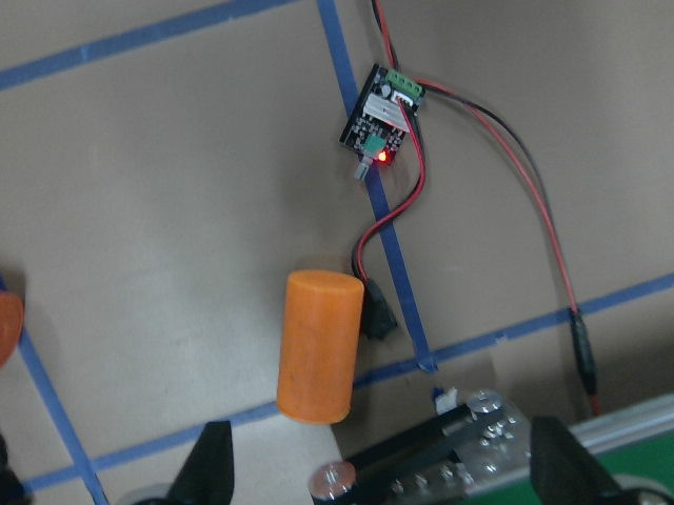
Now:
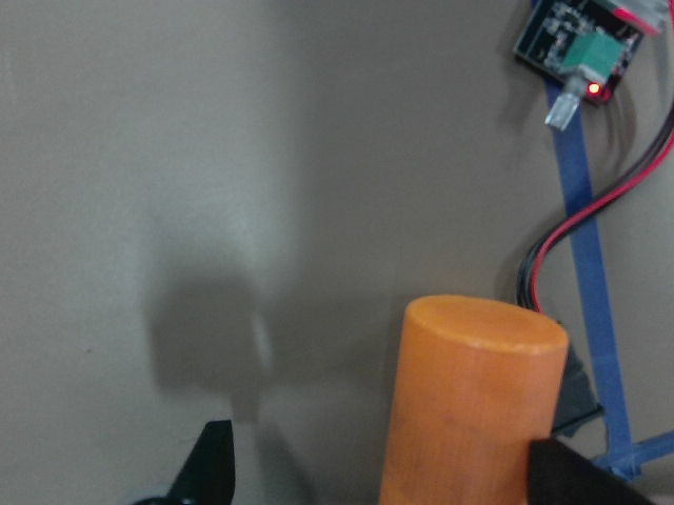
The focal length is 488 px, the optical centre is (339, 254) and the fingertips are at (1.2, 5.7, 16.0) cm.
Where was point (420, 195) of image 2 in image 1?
[298, 212]
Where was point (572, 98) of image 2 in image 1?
[364, 165]
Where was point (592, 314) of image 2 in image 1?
[397, 276]
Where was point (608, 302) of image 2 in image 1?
[404, 269]
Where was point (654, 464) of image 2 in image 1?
[445, 364]
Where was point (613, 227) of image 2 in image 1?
[402, 228]
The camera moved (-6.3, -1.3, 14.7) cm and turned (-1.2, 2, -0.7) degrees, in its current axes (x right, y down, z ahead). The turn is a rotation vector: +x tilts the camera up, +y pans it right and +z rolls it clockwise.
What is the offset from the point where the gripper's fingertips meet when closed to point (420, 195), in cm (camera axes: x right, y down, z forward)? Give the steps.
Match in image 1: (298, 212)
Lens distortion: small
Corrected for the turn = (298, 212) rotated by (1.2, -2, 0.7) degrees = (281, 201)
Disparity in x = 281 - 420 = -139 px
Pixels from centre = 281 - 339 = -58 px
Depth = (focal length * move right - pixels from centre * move ahead) / disparity = (488 * (-6.3) - (-58) * 14.7) / (-139) = (-3074.4 - (-852.6)) / (-139) = -2221.8 / (-139) = 16.0 cm
Right of the camera = (x - centre x) * depth / focal length = (420 - 339) * 16.0 / 488 = 2.7 cm
Down from the camera = (y - centre y) * depth / focal length = (195 - 254) * 16.0 / 488 = -1.9 cm
Offset = (right, down, depth) - fingertips = (2.7, -1.9, 16.0) - (1.2, 5.7, 16.0) = (1.5, -7.6, 0.0) cm
Would closing now pinch that exact spot? no
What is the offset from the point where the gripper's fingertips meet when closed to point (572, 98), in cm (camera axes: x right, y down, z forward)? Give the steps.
Match in image 1: (364, 165)
Lens distortion: small
Corrected for the turn = (364, 165) rotated by (1.2, -2, 0.7) degrees = (348, 155)
Disparity in x = 348 - 572 = -224 px
Pixels from centre = 348 - 339 = 9 px
Depth = (focal length * move right - pixels from centre * move ahead) / disparity = (488 * (-6.3) - 9 * 14.7) / (-224) = (-3074.4 - 132.3) / (-224) = -3206.7 / (-224) = 14.3 cm
Right of the camera = (x - centre x) * depth / focal length = (572 - 339) * 14.3 / 488 = 6.8 cm
Down from the camera = (y - centre y) * depth / focal length = (98 - 254) * 14.3 / 488 = -4.6 cm
Offset = (right, down, depth) - fingertips = (6.8, -4.6, 14.3) - (1.2, 5.7, 16.0) = (5.6, -10.3, -1.7) cm
Would closing now pinch that exact spot? no
